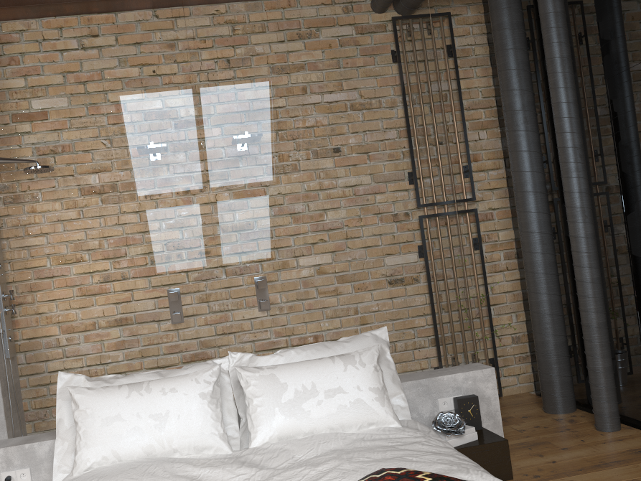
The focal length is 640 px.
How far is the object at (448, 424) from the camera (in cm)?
319.1
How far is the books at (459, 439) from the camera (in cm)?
325.5
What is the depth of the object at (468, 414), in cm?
340.3
